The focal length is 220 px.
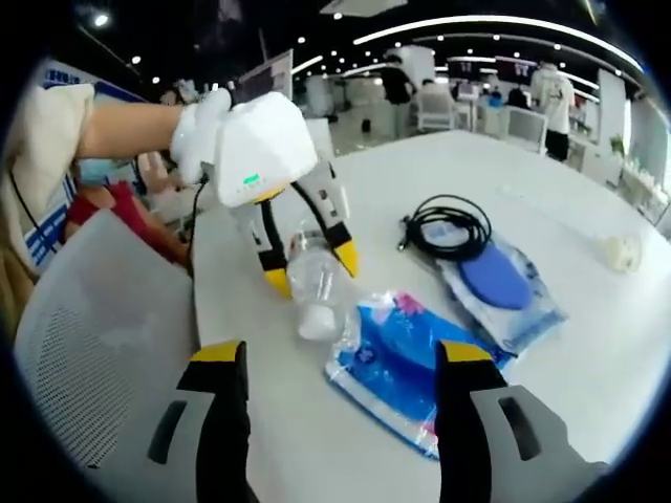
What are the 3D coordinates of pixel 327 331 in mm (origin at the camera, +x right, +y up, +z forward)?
(-10, -70, 176)

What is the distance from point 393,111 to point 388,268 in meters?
3.687

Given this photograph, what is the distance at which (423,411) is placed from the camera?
0.122 m

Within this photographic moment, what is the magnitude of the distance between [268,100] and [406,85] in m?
3.598

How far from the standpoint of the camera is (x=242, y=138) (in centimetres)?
9.9

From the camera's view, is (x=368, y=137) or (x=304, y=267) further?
(x=368, y=137)

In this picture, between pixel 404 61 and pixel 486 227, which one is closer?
pixel 486 227

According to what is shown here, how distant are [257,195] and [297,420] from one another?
16.9 cm

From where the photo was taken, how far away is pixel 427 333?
6.36 inches

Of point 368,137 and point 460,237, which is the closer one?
point 460,237

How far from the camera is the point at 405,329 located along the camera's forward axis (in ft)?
0.557

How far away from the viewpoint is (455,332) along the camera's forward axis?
6.31 inches

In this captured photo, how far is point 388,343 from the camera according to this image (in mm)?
152

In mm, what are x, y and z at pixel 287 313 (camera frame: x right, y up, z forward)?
(-56, -71, 226)

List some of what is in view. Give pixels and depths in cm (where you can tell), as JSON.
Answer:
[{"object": "coiled black cable", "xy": [451, 225]}, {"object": "bottle", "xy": [315, 288], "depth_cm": 19.3}, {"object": "mesh chair", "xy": [94, 346]}, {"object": "desk", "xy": [544, 189]}]

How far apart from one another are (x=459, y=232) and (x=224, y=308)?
1.052 ft

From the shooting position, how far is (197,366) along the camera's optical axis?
73 mm

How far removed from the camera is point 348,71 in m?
3.846
